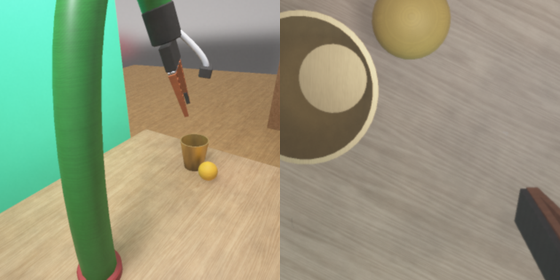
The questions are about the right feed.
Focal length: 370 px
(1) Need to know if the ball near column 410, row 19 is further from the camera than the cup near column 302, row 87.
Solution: Nope.
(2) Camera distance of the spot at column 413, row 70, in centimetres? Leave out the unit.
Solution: 30.4
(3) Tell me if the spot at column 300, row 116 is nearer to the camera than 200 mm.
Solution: Nope.
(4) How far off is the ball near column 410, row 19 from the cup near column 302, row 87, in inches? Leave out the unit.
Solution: 4.5
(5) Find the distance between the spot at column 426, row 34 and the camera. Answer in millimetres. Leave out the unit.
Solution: 247
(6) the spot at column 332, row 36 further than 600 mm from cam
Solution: Nope.
